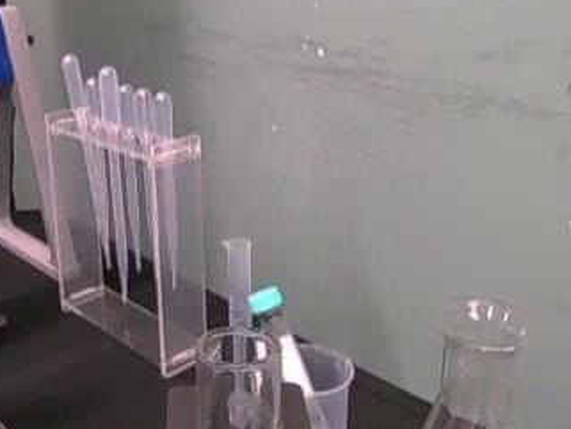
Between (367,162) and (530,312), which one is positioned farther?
(367,162)

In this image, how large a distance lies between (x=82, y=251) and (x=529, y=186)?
44.4cm

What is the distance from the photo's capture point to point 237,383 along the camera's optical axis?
146 millimetres

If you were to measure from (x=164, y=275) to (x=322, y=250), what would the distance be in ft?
1.45

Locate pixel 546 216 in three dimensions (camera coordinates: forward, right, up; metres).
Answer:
(0.727, 0.253, 0.000)

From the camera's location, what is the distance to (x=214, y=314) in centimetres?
66.0

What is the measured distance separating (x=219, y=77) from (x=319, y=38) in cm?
21.0

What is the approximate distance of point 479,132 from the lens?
0.75m

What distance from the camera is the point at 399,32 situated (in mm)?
785

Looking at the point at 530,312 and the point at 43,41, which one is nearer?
the point at 530,312

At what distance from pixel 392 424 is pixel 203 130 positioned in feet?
2.17

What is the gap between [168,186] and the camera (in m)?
0.52

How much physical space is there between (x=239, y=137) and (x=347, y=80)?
0.23 meters

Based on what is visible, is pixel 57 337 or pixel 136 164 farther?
pixel 57 337

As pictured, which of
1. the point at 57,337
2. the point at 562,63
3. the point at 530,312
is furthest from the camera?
the point at 530,312

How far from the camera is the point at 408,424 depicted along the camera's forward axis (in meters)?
0.52

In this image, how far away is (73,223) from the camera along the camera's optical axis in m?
0.65

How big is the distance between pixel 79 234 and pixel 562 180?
0.46 meters

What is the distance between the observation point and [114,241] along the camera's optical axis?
26.45 inches

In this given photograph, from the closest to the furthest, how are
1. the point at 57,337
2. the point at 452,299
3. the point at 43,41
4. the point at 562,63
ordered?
the point at 57,337 < the point at 562,63 < the point at 452,299 < the point at 43,41

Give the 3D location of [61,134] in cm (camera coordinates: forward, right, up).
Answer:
(60.3, -20.0, 7.1)

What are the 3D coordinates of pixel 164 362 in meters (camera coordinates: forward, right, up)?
(0.565, -0.098, -0.118)

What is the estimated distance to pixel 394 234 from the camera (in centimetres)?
86.7
